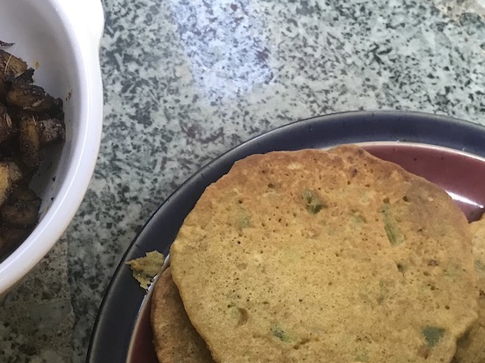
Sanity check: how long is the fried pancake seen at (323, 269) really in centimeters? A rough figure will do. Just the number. 12
